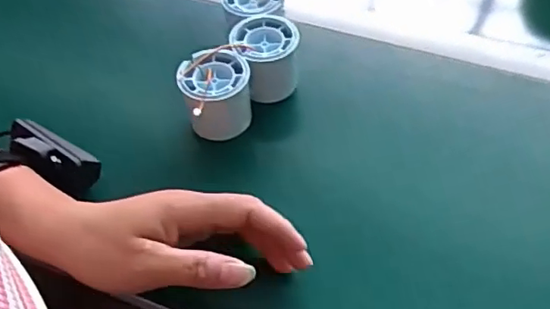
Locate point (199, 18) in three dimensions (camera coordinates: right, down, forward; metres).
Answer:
(-0.080, -0.145, 0.629)

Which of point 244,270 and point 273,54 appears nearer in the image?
point 244,270

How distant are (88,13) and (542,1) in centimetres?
104.8

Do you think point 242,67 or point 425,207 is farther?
point 425,207

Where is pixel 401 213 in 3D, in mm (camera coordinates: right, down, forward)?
(132, 61, 613)

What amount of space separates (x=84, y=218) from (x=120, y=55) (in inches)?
15.83

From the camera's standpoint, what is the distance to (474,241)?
58.3 cm

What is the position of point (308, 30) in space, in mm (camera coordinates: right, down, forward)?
(32, -119, 565)

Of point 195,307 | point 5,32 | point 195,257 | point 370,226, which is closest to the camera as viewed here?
point 195,257

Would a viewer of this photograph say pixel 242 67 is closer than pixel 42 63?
Yes

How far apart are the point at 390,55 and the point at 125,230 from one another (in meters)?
0.31

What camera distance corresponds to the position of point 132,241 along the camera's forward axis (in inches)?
13.27

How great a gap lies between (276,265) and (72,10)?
45.2 cm

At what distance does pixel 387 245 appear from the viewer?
2.048ft

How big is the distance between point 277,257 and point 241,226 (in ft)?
0.11

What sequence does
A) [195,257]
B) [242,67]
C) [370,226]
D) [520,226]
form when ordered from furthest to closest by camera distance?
[370,226], [520,226], [242,67], [195,257]

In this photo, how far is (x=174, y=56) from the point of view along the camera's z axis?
68.5 centimetres

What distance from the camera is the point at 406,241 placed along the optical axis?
24.27 inches

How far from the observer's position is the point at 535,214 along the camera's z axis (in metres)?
0.55

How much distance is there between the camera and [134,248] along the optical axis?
1.101ft

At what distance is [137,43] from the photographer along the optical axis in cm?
69.5

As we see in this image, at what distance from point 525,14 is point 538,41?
111mm

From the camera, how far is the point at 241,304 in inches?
15.09
